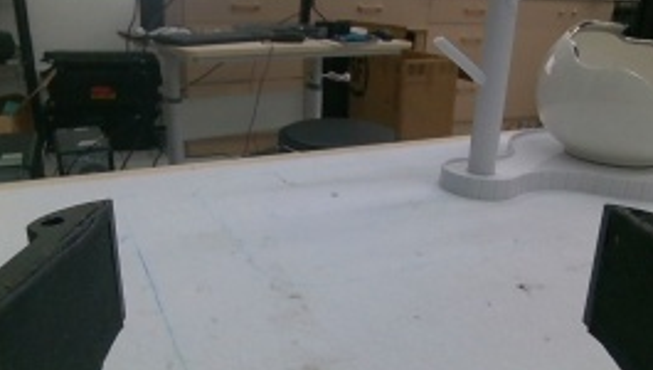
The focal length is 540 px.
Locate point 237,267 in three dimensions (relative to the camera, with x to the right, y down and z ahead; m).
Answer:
(-0.050, 0.046, 0.296)

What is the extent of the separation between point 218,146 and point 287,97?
337 millimetres

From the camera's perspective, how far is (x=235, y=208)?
0.386m

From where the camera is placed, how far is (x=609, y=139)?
1.397 ft

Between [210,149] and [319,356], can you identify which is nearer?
[319,356]

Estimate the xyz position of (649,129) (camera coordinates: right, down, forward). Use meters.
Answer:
(0.239, -0.041, 0.409)

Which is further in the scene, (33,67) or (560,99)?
(33,67)

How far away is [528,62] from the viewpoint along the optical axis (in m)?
2.451

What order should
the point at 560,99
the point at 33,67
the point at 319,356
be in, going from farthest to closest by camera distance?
the point at 33,67 → the point at 560,99 → the point at 319,356

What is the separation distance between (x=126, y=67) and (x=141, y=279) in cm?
198.1

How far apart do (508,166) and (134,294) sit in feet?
1.022

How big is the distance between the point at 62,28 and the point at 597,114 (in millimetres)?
2664

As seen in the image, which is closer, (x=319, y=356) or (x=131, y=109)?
(x=319, y=356)

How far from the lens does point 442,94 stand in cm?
219.2

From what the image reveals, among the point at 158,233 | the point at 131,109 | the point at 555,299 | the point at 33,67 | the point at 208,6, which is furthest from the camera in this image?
the point at 33,67

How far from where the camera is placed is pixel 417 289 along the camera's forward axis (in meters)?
0.281

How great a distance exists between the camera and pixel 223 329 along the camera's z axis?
236 mm

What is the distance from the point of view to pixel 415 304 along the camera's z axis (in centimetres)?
26.5

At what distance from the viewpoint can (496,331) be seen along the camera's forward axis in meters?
0.245

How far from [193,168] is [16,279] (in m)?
0.422

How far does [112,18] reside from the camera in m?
2.600

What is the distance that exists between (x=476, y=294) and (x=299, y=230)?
0.122 m

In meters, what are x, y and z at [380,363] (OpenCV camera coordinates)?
(0.022, 0.073, 0.217)
